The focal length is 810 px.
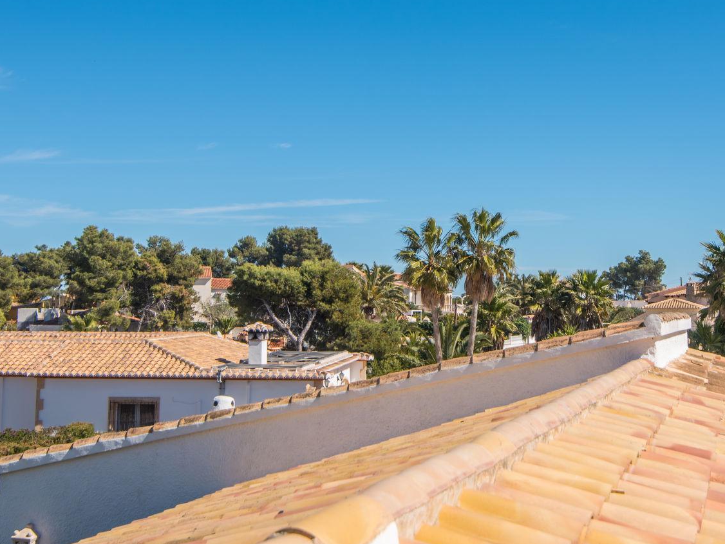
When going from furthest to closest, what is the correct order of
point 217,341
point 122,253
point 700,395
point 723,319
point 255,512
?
point 122,253 → point 217,341 → point 723,319 → point 700,395 → point 255,512

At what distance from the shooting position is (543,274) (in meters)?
47.7

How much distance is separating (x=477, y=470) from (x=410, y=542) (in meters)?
0.70

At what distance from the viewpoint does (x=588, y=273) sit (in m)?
45.6

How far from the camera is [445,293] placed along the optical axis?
37988mm

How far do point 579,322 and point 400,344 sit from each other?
39.8 ft

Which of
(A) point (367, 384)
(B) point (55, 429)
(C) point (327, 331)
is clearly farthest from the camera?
(C) point (327, 331)

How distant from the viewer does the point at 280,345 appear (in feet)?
208

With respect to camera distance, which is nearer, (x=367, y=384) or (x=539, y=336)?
(x=367, y=384)

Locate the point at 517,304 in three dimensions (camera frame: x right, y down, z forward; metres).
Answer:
(10.17, 2.13, 53.05)

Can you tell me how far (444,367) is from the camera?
876 centimetres

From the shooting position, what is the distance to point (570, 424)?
4935mm

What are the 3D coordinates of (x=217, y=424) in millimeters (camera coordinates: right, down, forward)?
(-1624, 1710, 9678)

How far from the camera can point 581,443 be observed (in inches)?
177

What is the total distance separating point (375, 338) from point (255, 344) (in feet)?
74.9

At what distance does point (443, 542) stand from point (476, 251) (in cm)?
3416

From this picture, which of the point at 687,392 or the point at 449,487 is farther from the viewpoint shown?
the point at 687,392

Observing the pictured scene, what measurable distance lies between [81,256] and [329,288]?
2627cm

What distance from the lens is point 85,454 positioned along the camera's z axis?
10364mm

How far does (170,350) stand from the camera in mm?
31611

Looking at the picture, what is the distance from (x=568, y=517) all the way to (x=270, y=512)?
4.18 feet

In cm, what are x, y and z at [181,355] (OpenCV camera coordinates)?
(-661, 300, 3136)

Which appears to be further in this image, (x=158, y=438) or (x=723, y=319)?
(x=723, y=319)
